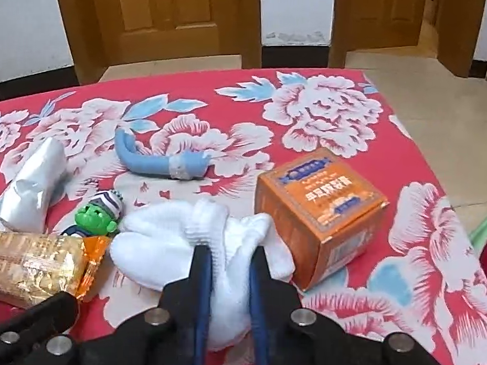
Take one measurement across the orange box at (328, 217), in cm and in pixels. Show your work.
Actual size ≈ 5.6 cm
Opposite edges: (296, 158), (351, 260)
Size in pixels = √((351 - 296)² + (260 - 158)²) = 116 px
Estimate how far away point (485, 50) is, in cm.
139.4
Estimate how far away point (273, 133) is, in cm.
24.7
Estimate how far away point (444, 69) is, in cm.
160.1
